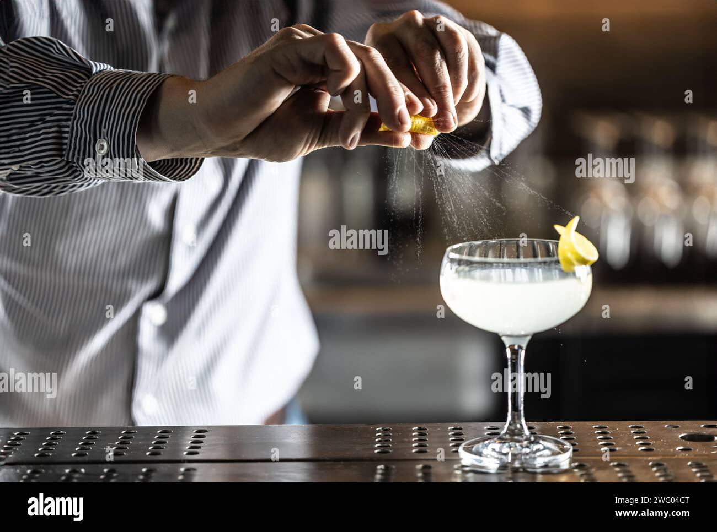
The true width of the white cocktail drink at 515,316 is 7.9cm.
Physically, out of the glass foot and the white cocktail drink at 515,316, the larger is the white cocktail drink.
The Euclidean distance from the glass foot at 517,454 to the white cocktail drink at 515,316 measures 8.8cm.
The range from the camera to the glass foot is 77.0cm.
